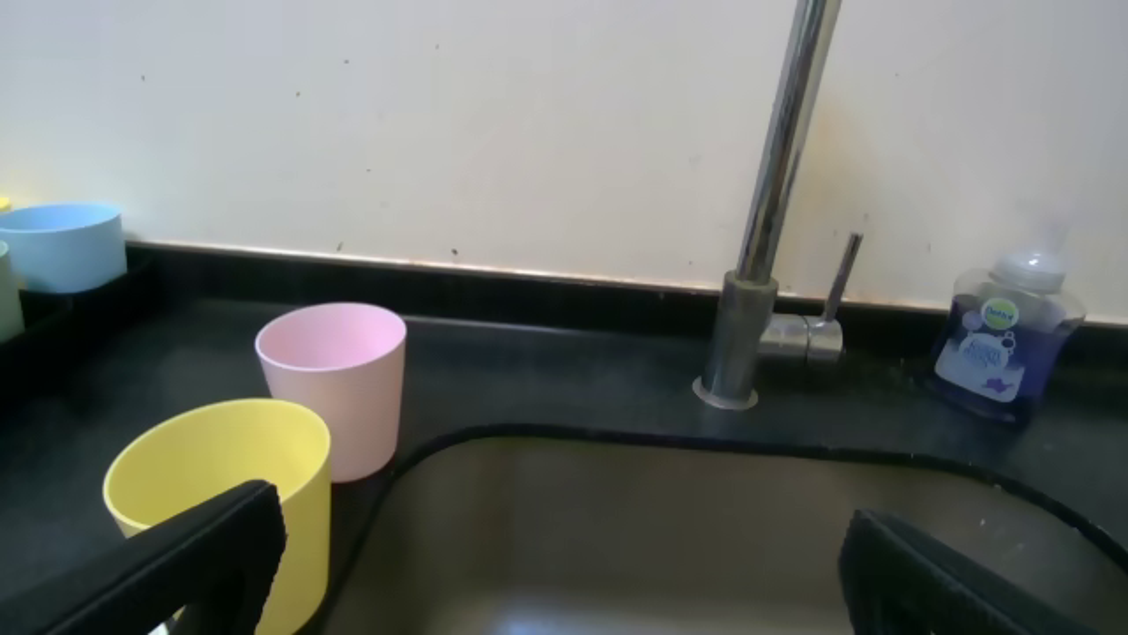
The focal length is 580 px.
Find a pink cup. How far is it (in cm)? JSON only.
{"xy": [330, 346], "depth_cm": 32.9}
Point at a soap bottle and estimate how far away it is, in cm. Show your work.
Position in the image: (1016, 316)
Edges: (962, 407), (1046, 252)
Size in the image = √((1046 − 962)² + (407 − 252)²) = 176 px
Real size ≈ 12.0 cm
Distance from the camera = focal length × real size / size in the image = 580 × 12.0 / 176 = 39.5 cm
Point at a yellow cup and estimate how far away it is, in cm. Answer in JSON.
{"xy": [244, 440], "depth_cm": 25.9}
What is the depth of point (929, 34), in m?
0.41
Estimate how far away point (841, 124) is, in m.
0.43
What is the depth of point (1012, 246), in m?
0.47
